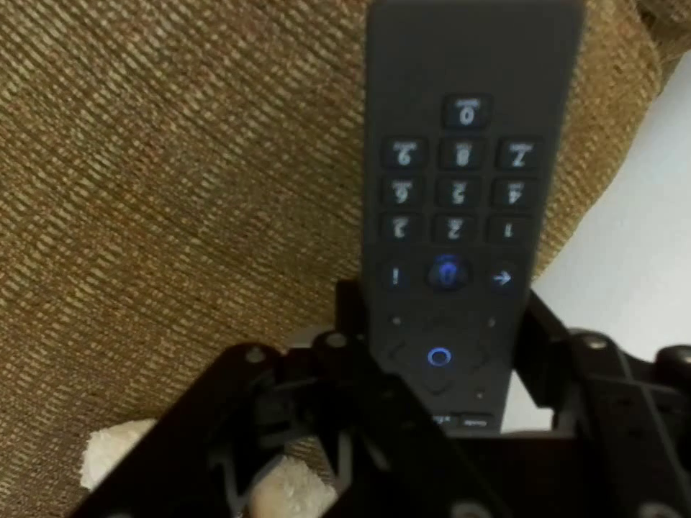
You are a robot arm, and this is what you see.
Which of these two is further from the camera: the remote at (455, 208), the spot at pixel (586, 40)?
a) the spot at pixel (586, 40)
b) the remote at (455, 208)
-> a) the spot at pixel (586, 40)
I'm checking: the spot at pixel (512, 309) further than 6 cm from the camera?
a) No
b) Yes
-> b) Yes
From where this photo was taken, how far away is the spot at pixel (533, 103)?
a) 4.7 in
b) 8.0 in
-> a) 4.7 in
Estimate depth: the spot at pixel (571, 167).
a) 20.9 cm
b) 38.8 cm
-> a) 20.9 cm
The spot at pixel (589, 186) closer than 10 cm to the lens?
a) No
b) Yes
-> a) No
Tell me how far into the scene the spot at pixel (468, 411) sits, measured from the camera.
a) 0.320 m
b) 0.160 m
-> b) 0.160 m
